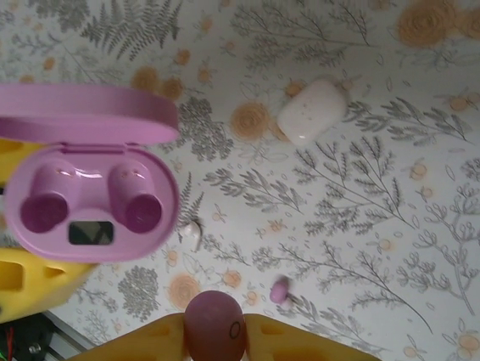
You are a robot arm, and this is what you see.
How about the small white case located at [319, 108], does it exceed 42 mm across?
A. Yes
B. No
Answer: A
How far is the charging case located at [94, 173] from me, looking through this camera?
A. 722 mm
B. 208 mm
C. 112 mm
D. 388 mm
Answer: C
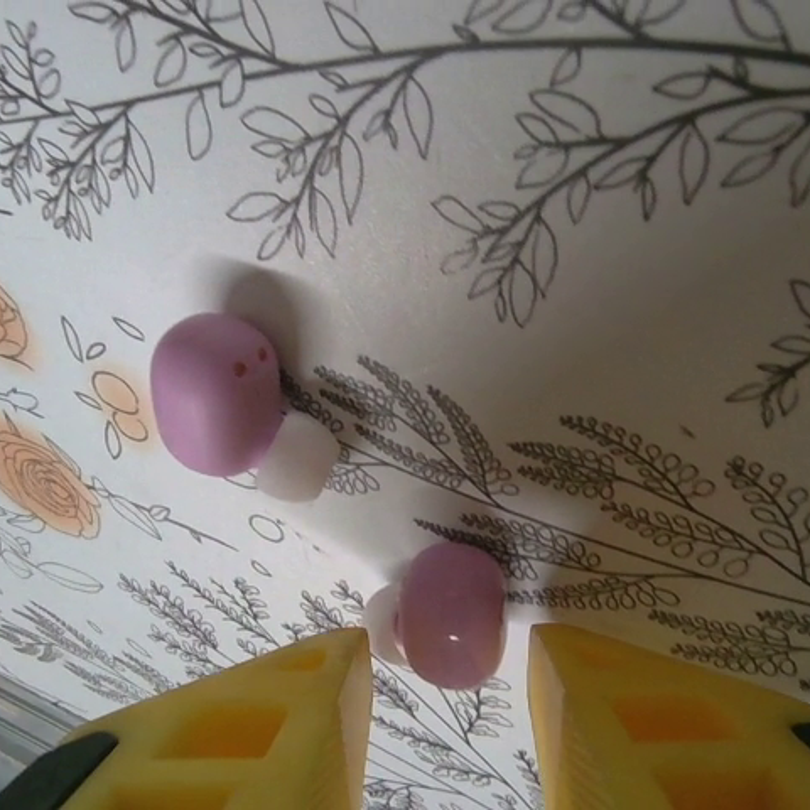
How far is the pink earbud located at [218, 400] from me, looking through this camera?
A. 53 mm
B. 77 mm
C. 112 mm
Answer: B
